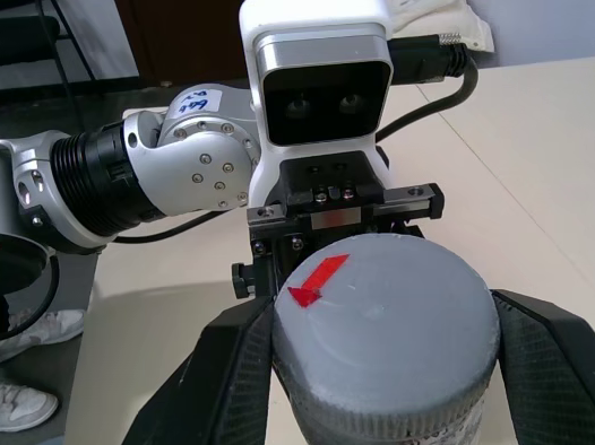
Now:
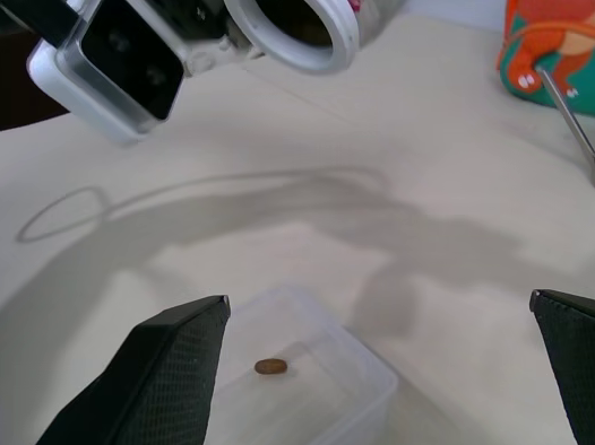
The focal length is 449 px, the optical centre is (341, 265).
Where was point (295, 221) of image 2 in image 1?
hidden
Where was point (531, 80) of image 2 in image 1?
out of view
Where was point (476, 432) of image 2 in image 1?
out of view
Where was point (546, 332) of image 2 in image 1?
on the gripper
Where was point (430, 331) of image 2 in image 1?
out of view
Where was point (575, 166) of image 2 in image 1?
out of view
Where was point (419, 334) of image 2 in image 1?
out of view
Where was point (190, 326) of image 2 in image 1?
on the gripper
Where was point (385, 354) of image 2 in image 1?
out of view
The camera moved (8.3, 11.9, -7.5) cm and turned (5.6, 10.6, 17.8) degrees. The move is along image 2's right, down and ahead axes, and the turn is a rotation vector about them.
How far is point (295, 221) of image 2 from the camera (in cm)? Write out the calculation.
In image 1: hidden, so can't triangulate
Depth by eye ≈ 40.5 cm
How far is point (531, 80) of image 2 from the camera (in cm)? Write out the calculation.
In image 1: out of view, so can't triangulate
Depth by eye ≈ 52.1 cm
